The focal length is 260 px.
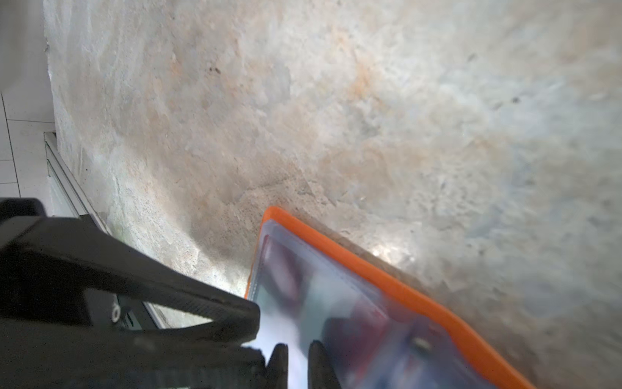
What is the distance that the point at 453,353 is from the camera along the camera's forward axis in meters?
0.071

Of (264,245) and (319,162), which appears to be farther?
(264,245)

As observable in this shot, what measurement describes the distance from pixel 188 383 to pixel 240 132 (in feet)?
0.305

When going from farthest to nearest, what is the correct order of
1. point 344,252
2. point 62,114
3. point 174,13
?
point 62,114, point 174,13, point 344,252

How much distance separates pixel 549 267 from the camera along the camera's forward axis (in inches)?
2.46

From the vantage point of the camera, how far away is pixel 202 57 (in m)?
0.129

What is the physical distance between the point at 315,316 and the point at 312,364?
21 mm

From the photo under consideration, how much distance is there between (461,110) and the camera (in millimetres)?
69

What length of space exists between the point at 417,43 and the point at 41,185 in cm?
60.9

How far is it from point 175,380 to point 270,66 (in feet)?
0.342

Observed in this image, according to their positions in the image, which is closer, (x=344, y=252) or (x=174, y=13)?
(x=344, y=252)

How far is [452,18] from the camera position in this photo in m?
0.069

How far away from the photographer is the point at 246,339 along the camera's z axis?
99 mm

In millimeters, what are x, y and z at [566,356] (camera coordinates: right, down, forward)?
(60, 36, 62)

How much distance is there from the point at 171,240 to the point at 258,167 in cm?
10.7

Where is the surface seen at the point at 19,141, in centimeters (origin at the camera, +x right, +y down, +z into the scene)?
(-45.8, -7.9, 37.5)

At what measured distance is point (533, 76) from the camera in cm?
6.1

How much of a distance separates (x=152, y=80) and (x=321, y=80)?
0.430 ft

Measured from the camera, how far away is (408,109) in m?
0.077

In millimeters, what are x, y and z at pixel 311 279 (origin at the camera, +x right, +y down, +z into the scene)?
(0, 32, 100)

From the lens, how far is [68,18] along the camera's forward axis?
245 mm

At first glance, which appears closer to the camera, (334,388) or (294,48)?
(334,388)

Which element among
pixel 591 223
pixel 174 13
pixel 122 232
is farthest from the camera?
pixel 122 232
